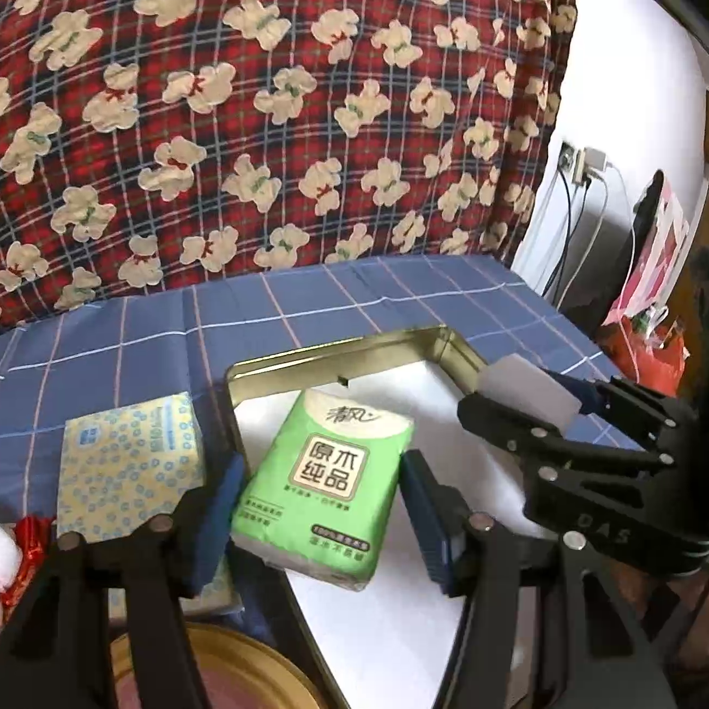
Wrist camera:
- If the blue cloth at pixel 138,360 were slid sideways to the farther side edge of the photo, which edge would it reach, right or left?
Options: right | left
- right
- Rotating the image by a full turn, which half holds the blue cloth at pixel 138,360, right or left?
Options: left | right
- left
